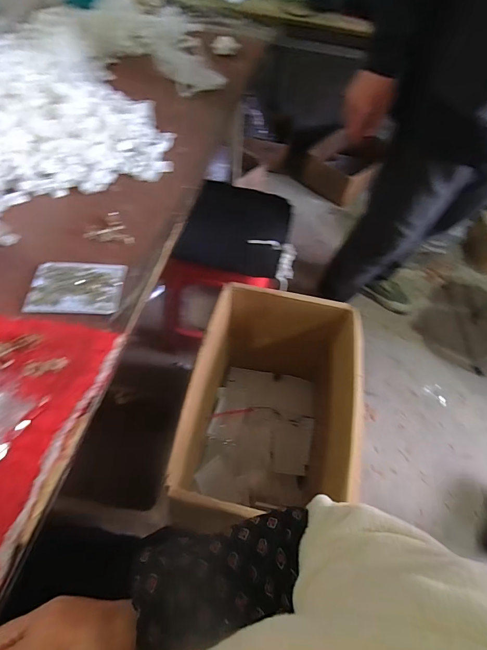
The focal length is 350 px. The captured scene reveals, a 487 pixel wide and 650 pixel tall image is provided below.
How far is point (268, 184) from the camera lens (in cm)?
178.7

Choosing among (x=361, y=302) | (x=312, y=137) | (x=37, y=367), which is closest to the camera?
(x=37, y=367)

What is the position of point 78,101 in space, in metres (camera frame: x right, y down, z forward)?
(-0.345, -0.468, 0.742)

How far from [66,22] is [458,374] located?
1694 mm

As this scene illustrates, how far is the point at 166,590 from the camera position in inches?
11.64

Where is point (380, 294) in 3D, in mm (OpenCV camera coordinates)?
(551, -122, 1425)

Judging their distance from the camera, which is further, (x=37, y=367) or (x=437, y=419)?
(x=437, y=419)

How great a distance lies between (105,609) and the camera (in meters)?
0.29

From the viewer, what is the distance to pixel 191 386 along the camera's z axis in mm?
712

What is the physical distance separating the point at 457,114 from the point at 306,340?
1.956 ft

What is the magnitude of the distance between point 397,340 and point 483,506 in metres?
0.59

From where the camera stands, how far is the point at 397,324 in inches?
55.83

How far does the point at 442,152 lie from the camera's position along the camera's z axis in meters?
0.77

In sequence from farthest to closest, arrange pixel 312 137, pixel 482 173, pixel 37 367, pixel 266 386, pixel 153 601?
pixel 312 137
pixel 266 386
pixel 482 173
pixel 37 367
pixel 153 601

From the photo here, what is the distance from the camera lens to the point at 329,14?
1.16m

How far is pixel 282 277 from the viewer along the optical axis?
918mm

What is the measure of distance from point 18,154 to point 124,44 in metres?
0.60

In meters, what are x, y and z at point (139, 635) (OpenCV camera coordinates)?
(-0.081, 0.242, 0.277)

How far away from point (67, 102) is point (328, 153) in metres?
1.37

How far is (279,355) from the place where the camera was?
3.493 ft

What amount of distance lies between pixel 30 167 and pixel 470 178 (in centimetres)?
95.0

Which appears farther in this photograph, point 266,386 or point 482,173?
point 266,386

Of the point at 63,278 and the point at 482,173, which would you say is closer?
the point at 63,278
